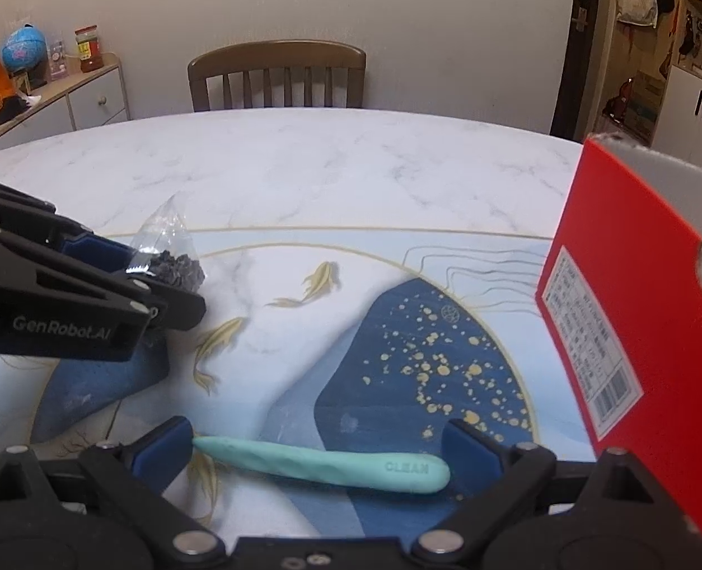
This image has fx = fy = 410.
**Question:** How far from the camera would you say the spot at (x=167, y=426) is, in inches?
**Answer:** 4.2

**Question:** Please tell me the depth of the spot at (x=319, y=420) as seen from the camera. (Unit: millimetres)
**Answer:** 174

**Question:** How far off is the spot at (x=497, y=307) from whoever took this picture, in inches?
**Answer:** 9.4

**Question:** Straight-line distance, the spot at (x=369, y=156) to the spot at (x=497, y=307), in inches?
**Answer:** 8.7

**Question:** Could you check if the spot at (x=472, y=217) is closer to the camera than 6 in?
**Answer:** no

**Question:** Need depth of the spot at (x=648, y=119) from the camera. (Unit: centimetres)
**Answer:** 190.6

